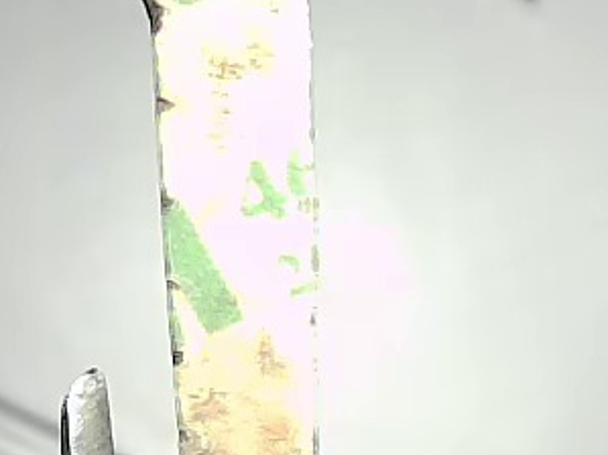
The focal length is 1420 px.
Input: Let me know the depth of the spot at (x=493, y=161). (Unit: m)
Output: Approx. 0.327m.
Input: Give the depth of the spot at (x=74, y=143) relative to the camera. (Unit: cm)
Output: Approx. 30.5cm.
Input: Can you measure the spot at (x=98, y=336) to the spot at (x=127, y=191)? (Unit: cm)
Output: Approx. 3.2cm.
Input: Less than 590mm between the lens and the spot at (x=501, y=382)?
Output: Yes.
